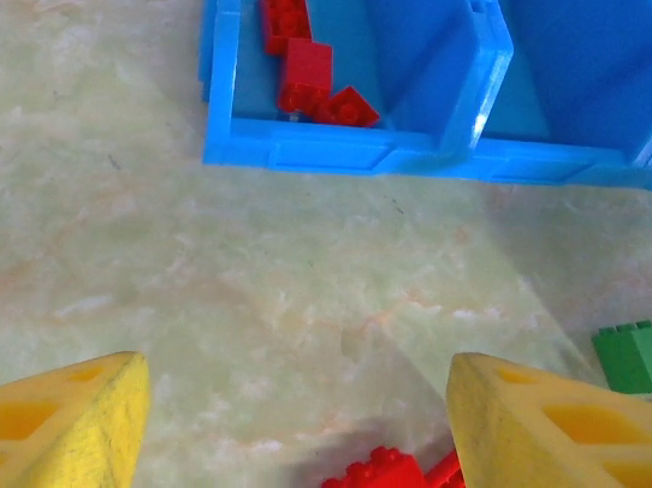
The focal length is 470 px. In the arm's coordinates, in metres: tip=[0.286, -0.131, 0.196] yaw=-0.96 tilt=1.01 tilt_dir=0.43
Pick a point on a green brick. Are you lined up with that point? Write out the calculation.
Green brick: pixel (635, 356)
Spot straight below the gripper: (206, 403)
Offset right in the picture ≈ 0.266 m
Offset up in the picture ≈ 0.033 m
Picture right, in the arm's axes = (cos(yaw), sin(yaw)) = (cos(-0.96), sin(-0.96)) = (0.574, -0.819)
Picture up, in the arm's axes = (-sin(yaw), cos(yaw)) = (0.819, 0.574)
Move = offset right × picture right + offset up × picture up = 0.266 × (0.574, -0.819) + 0.033 × (0.819, 0.574) = (0.180, -0.199) m
Goal = tip + move = (0.286, -0.131) + (0.180, -0.199) = (0.466, -0.330) m
Length of the move = √(0.180² + (-0.199)²) = 0.268 m
Lined up (within 0.02 m)? 0.268 ≥ 0.02, so no
